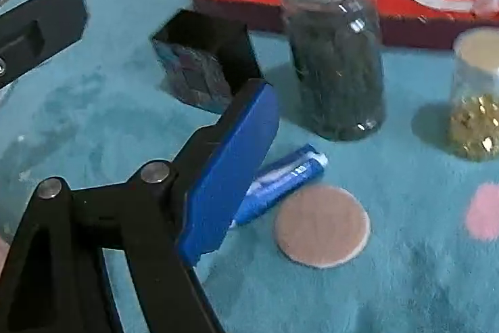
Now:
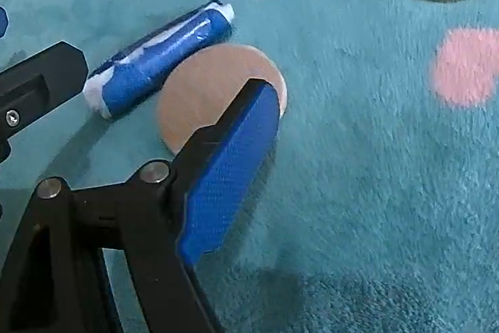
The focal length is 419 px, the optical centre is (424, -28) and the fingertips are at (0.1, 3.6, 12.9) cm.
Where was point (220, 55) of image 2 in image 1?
[323, 196]
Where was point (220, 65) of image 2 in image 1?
[324, 203]
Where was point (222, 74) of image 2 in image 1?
[326, 208]
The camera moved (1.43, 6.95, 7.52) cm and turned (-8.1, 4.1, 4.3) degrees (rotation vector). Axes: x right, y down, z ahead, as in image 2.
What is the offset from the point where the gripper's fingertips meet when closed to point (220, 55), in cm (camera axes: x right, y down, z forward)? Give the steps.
In image 1: (323, 196)
Lens distortion: too large to triangulate
Depth ≈ 15.2 cm
Right of the camera ≈ -8.2 cm
Down from the camera ≈ 3.4 cm
From the fingertips = (right, down, depth) − fingertips = (-8.2, 3.4, 15.2) − (0.1, 3.6, 12.9) = (-8.3, -0.2, 2.3) cm
If I closed now, would that point be between the fingertips? no
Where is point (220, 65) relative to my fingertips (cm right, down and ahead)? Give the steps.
In image 1: (324, 203)
Lens distortion: noticeable, but triangulation still works here
Without the rotation = (324, 203) rotated by (8.1, -4.1, -4.3) degrees = (314, 142)
Disparity in x = 314 − 220 = 94 px
Pixels from centre = 314 − 424 = -110 px
Depth = (focal length × move right − pixels from centre × move ahead) / disparity = (419 × 1.43 − (-110) × 7.52) / 94 = (599.17 − (-827.2)) / 94 = 1426.37 / 94 = 15.2 cm
Right of the camera ≈ -8.2 cm
Down from the camera ≈ 3.8 cm
From the fingertips = (right, down, depth) − fingertips = (-8.2, 3.8, 15.2) − (0.1, 3.6, 12.9) = (-8.3, 0.2, 2.3) cm
If I closed now, would that point be between the fingertips? no
